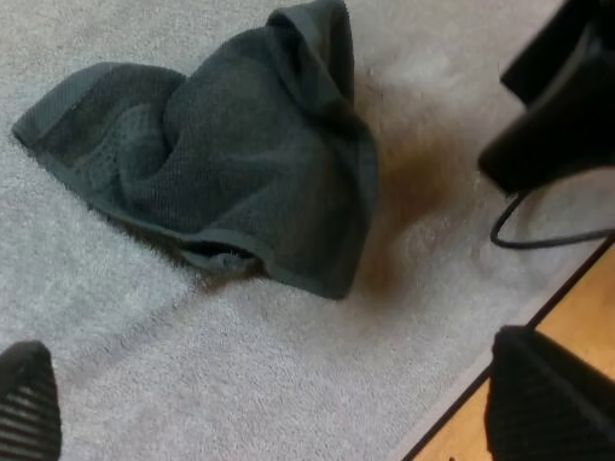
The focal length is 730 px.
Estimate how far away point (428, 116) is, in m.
0.530
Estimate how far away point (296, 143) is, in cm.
46.4
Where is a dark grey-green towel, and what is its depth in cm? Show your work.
Position in the image: (241, 163)
Opposite edges: (94, 208), (371, 137)
Apparent size = √((371 − 94)² + (208 − 137)²) = 286 px
True size ≈ 17.9 cm
Depth = focal length × true size ÷ apparent size = 730 × 17.9 ÷ 286 = 45.7 cm
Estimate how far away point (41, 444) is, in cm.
9.4
